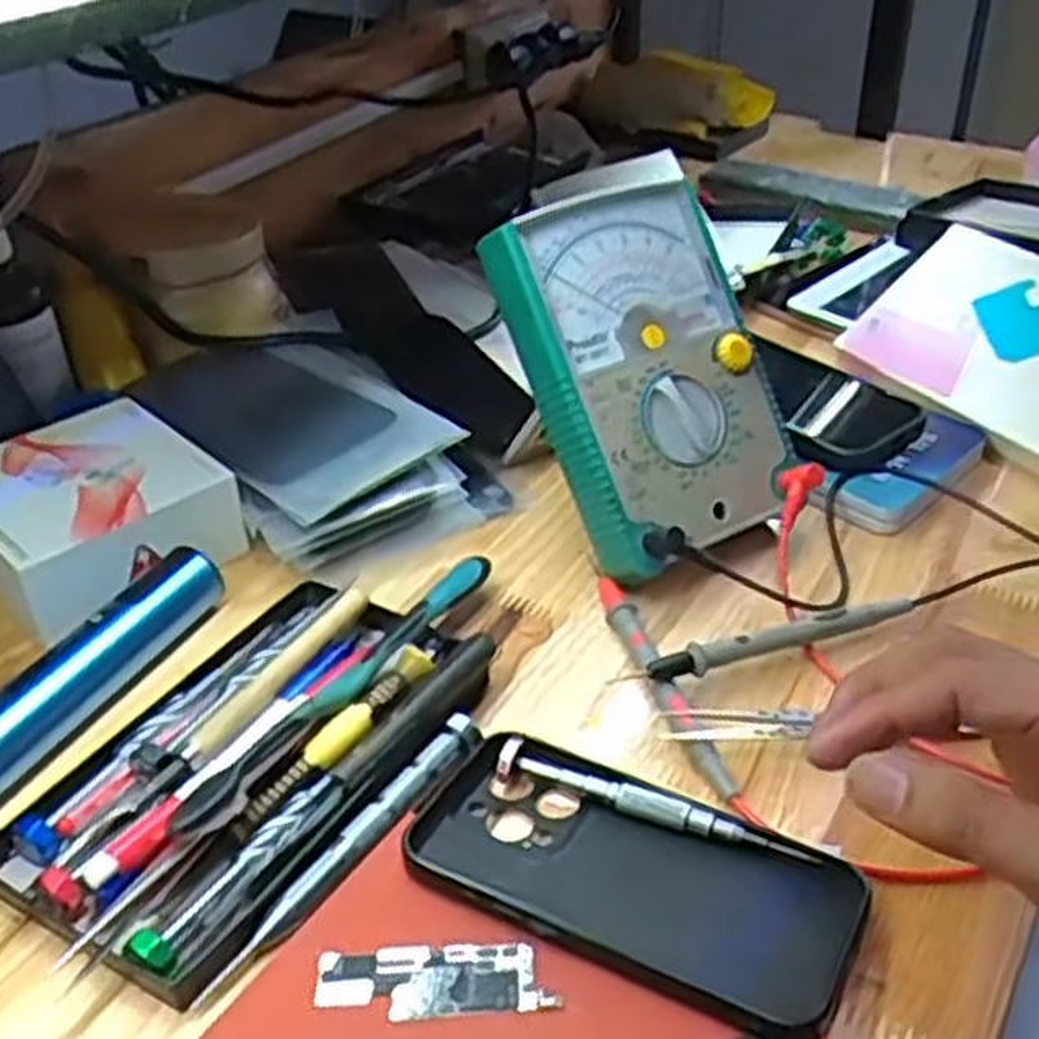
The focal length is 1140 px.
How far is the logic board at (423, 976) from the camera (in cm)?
35.5
